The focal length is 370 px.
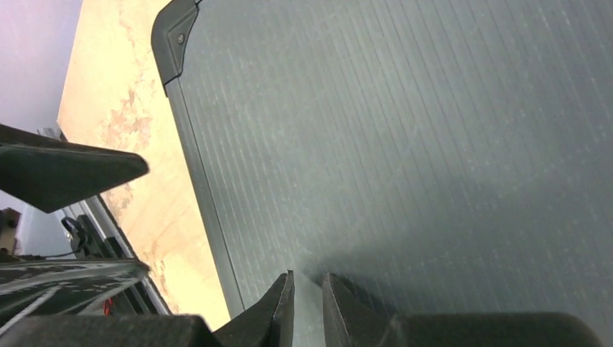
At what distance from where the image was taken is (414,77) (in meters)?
0.134

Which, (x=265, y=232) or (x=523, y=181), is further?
(x=265, y=232)

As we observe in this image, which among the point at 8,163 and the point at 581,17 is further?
the point at 8,163

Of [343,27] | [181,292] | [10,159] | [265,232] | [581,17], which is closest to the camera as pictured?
[581,17]

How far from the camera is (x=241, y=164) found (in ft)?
0.583

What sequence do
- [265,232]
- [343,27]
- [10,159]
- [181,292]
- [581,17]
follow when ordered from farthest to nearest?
[181,292] → [10,159] → [265,232] → [343,27] → [581,17]

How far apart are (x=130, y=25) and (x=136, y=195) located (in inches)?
8.24

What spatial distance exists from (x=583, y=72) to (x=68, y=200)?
25.8 centimetres

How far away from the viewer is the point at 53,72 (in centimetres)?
58.4

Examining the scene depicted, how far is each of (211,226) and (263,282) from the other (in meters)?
0.039

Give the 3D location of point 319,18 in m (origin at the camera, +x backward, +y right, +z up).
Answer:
(-0.155, 0.005, 0.064)

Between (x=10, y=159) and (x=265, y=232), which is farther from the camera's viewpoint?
(x=10, y=159)

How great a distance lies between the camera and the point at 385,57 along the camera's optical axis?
14.0cm

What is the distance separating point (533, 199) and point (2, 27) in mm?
658

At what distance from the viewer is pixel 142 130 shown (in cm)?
45.3

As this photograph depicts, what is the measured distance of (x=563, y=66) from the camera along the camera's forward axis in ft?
0.363

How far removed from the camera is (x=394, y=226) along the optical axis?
13.9 centimetres

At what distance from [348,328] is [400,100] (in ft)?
0.289

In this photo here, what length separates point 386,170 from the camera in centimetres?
14.0

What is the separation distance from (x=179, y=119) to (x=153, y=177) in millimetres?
278

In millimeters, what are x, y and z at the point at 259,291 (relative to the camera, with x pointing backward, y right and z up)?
(-177, -23, -57)

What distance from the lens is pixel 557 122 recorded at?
0.365 ft

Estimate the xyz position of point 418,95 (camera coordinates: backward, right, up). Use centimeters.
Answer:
(-13.3, 4.0, 2.8)
